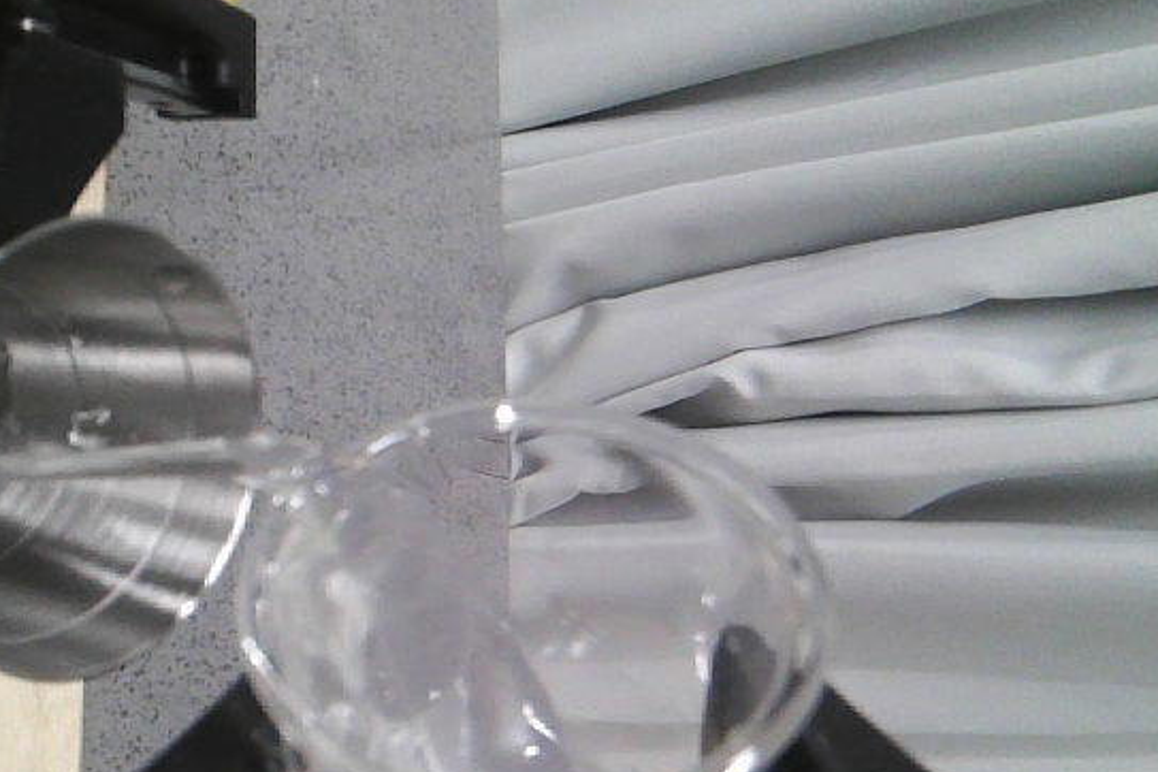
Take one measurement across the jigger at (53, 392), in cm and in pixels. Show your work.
Real span ≈ 4.4 cm
Edges: (53, 224), (53, 679)
Apparent span = 679 - 224 = 455 px
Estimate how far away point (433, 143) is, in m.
0.533
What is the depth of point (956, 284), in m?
0.499
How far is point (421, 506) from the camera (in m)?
0.111
